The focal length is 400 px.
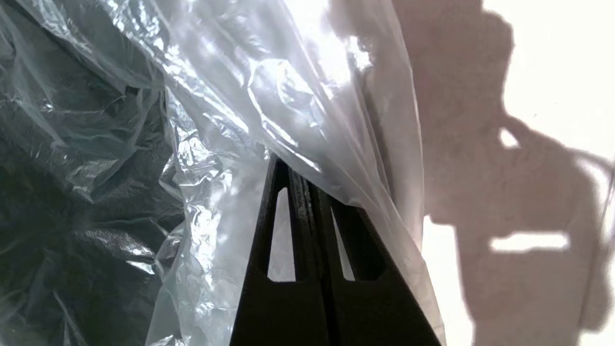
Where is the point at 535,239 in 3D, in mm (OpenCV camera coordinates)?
(206, 60, 379)

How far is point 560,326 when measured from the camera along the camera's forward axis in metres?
0.396

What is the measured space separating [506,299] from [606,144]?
0.544ft

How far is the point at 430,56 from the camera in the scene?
361 millimetres

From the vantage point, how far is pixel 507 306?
0.405m

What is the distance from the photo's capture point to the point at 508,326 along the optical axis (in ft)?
1.345

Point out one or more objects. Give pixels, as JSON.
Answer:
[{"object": "new bag", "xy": [261, 73]}]

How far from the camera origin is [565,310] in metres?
0.390

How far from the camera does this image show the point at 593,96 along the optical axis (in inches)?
13.17

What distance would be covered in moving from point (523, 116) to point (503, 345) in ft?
0.757

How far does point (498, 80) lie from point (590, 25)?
7.1cm

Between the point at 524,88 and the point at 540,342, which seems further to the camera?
the point at 540,342

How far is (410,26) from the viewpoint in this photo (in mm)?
360

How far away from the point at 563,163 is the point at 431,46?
149 mm

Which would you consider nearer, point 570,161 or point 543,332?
point 570,161

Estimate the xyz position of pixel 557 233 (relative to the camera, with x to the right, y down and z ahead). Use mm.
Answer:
(221, 54, 373)

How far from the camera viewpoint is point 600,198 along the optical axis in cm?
35.5
